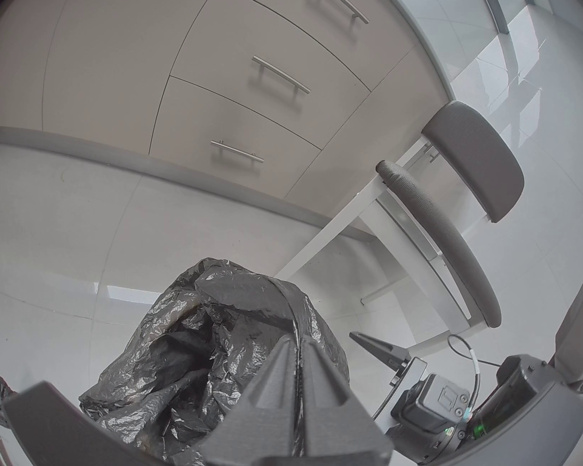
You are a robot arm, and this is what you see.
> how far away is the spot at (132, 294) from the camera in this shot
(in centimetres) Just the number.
30.5
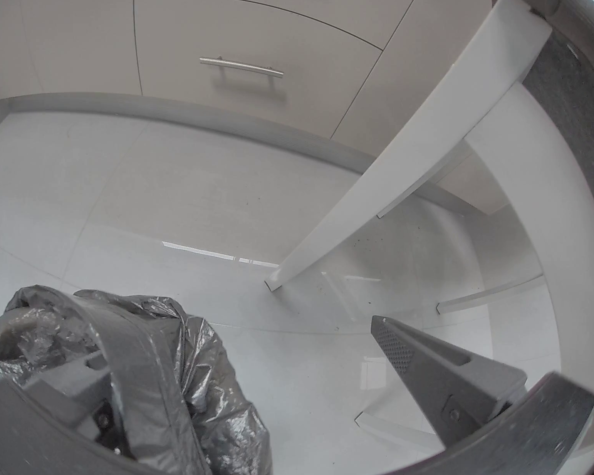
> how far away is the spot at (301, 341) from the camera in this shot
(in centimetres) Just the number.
34.8
